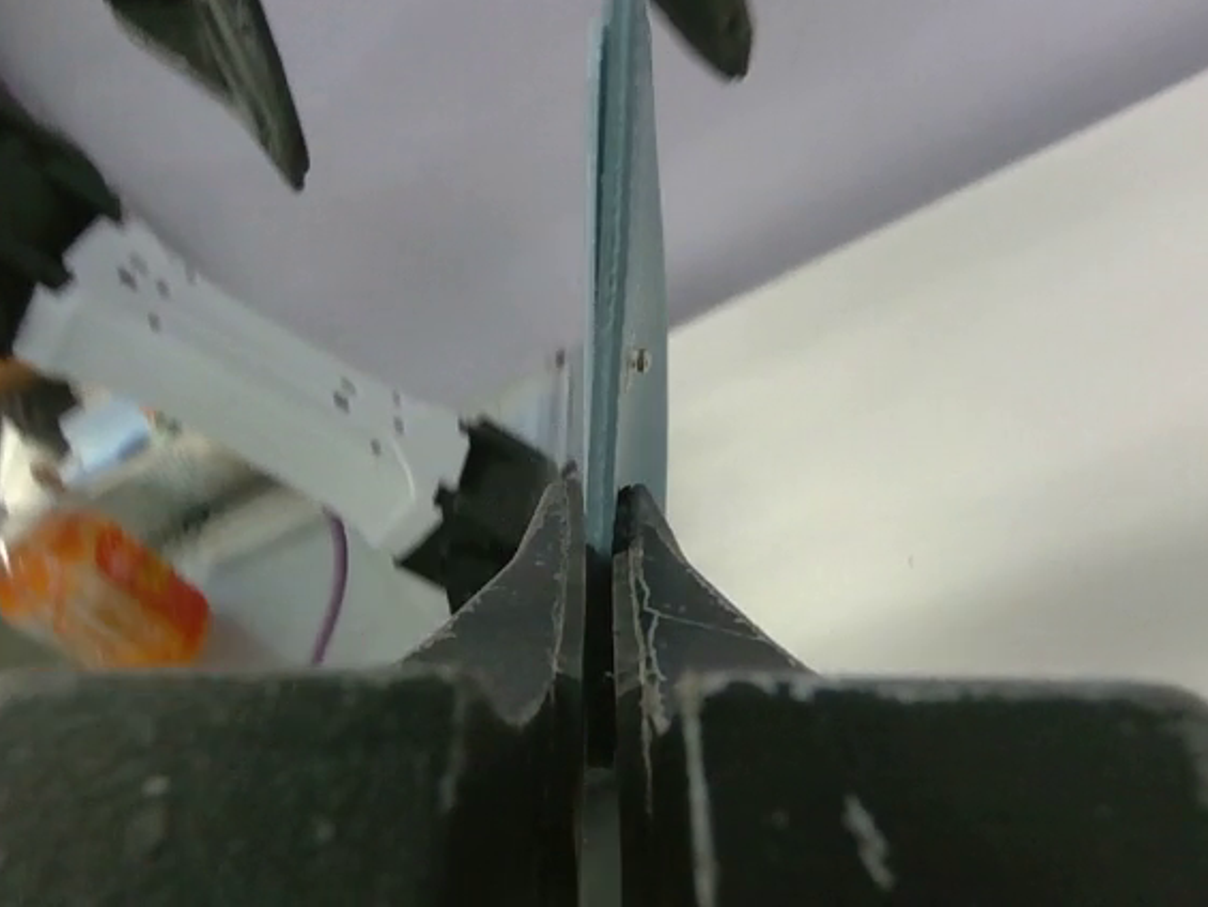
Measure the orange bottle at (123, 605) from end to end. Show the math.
Real size ≈ 17.1 cm
Opposite edges: (4, 537), (199, 649)
Size in pixels = √((199 - 4)² + (649 - 537)²) = 225 px
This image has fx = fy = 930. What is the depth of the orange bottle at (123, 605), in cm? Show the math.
Distance = focal length · real size / size in pixels = 930 · 17.1 / 225 = 70.7 cm
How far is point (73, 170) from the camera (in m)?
0.400
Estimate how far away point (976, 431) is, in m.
0.498
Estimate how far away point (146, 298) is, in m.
0.395
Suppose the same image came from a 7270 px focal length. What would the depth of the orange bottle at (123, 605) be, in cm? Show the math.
Distance = focal length · real size / size in pixels = 7270 · 17.1 / 225 = 552.5 cm
